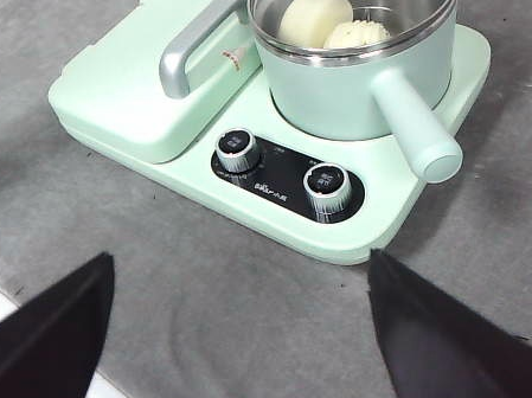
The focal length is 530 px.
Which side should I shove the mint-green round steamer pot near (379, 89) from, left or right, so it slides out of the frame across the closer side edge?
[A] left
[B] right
A
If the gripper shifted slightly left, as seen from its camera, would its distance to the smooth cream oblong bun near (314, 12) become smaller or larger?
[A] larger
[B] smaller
A
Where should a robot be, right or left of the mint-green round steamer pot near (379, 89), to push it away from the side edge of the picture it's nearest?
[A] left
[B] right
B
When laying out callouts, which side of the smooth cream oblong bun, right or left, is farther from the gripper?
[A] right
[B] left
A
